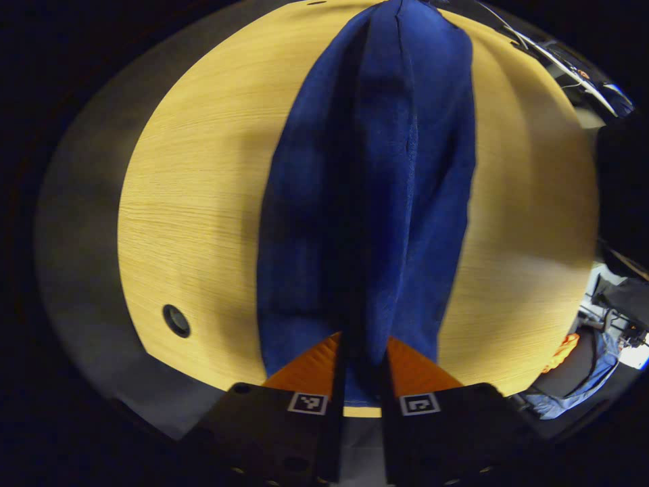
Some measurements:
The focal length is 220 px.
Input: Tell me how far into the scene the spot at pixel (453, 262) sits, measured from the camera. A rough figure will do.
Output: 183 mm
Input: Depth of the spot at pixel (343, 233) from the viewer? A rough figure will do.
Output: 193 mm
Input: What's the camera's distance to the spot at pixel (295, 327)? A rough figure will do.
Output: 210 mm
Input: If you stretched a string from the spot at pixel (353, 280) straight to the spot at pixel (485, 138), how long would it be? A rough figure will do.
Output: 227 mm
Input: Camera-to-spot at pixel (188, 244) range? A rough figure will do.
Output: 230 mm
